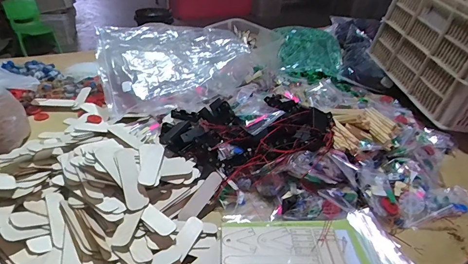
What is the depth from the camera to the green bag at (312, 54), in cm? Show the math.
Opposite edges: (279, 52), (341, 52)
True span across the line of sight ≈ 22.2 cm
Span in pixels = 341 − 279 = 62 px
Focal length ≈ 340 px
Distance = focal length × true span ÷ span in pixels = 340 × 22.2 ÷ 62 = 121.7 cm
